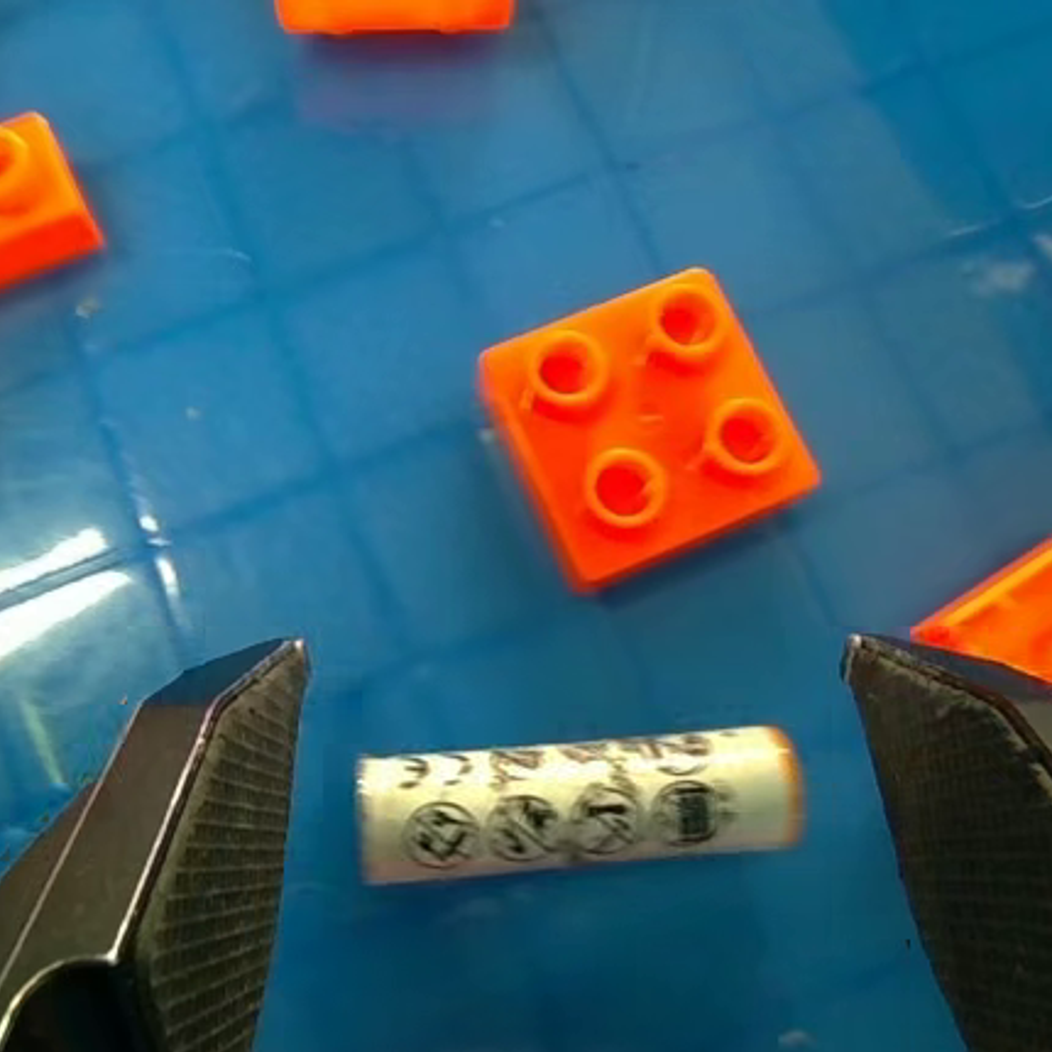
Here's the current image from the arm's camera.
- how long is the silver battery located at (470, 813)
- Maybe 0.05 metres.
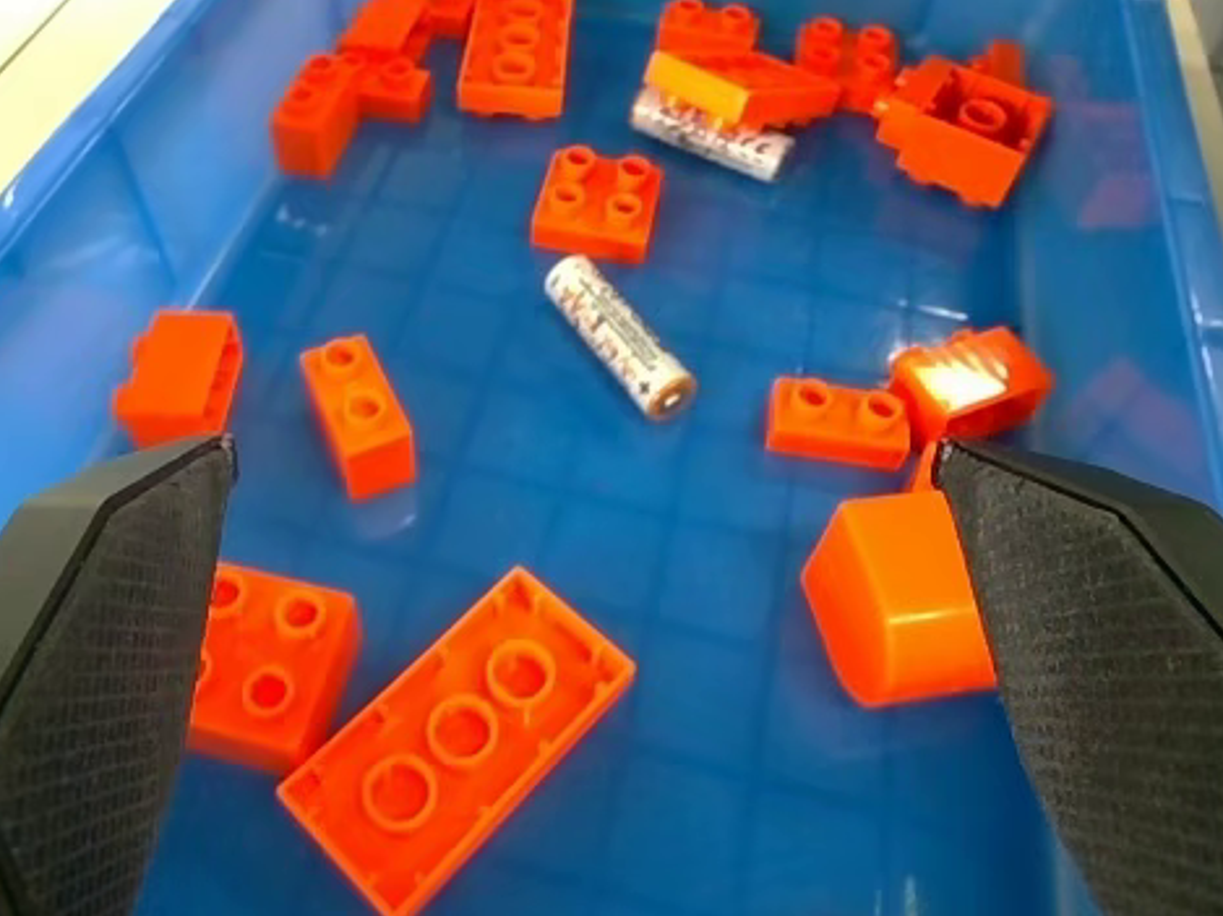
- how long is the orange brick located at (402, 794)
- Maybe 0.06 metres.
